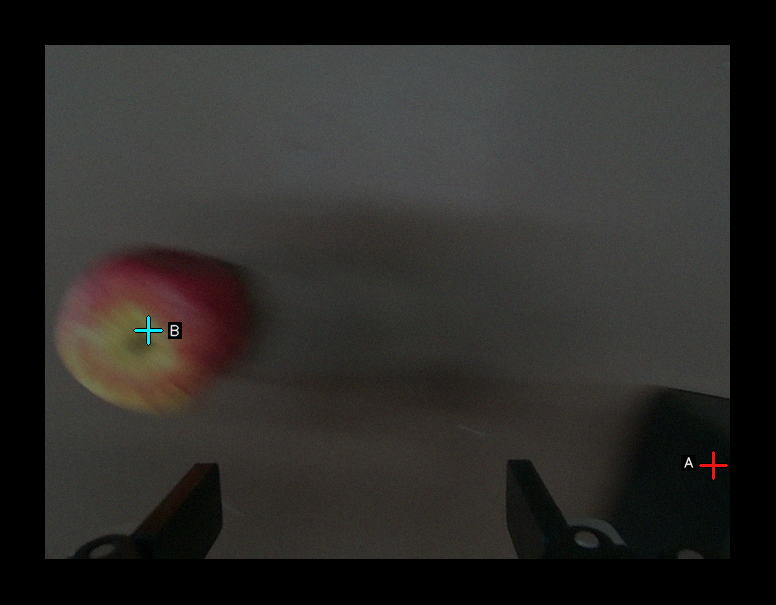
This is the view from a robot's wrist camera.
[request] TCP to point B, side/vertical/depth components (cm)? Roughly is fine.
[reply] 9 left, 4 up, 3 forward
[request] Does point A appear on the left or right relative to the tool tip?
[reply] right
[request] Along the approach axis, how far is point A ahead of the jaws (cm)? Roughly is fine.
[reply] 4
